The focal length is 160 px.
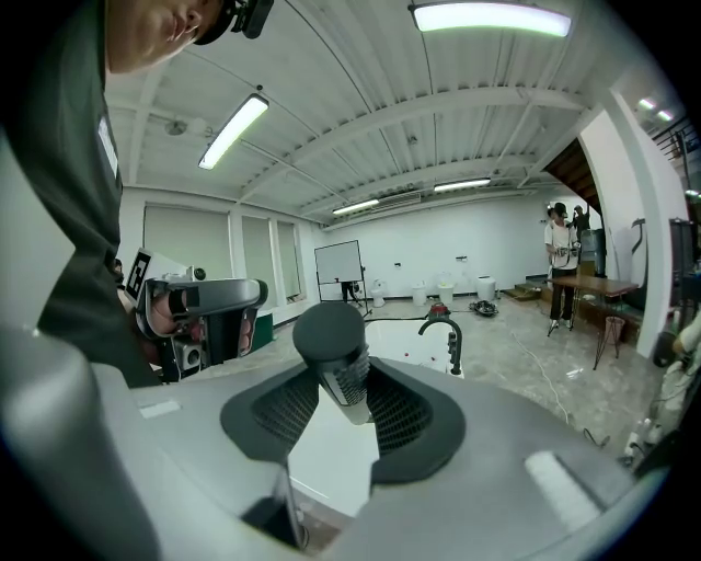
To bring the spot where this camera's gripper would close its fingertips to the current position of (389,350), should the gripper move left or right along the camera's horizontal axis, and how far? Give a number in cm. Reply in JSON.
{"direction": "right", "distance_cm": 42.9}

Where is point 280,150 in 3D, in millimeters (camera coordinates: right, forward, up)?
(-967, 1989, 1860)

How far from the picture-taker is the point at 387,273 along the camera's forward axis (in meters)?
5.106

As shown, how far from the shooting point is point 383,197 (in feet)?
13.000

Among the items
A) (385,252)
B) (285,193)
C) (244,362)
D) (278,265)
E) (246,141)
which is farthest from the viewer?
(385,252)

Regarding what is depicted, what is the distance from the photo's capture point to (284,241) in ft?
14.329

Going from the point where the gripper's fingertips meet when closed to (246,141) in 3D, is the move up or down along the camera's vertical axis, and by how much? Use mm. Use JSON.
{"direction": "up", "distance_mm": 1810}

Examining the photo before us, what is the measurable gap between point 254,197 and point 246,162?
1172 millimetres

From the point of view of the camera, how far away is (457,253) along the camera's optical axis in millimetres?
4099

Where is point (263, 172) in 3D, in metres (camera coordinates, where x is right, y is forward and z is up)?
(-1.445, 2.414, 1.816)

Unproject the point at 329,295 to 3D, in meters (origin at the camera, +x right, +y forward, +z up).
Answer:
(-0.589, 5.402, -0.586)

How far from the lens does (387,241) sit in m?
4.981

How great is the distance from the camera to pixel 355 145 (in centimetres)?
212.9

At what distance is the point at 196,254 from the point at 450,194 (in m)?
6.087

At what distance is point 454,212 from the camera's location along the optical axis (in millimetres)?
3993

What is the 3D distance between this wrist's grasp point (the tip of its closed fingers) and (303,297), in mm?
4801

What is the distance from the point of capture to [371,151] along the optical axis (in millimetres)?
2315

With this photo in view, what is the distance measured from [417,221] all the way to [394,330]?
395.9 centimetres

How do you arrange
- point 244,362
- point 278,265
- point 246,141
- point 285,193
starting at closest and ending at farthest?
point 246,141 < point 244,362 < point 285,193 < point 278,265

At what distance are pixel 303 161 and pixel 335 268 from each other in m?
2.497

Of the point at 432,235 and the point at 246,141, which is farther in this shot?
the point at 432,235

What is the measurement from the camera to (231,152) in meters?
1.716

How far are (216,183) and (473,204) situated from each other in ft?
19.755

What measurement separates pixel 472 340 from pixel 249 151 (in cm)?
412.5

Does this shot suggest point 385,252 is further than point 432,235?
Yes

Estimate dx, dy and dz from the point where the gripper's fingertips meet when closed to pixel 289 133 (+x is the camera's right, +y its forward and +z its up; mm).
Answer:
(-731, 1570, 1916)
